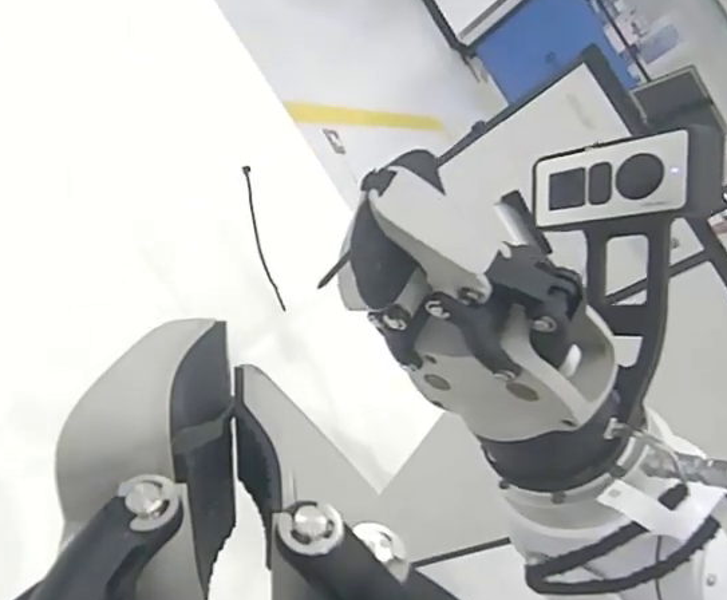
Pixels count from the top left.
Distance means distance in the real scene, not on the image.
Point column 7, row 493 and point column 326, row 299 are 295 mm apart.
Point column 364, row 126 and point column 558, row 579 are 2297 mm apart.
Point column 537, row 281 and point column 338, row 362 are 233 mm apart.
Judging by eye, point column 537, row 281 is 221 mm from the camera.
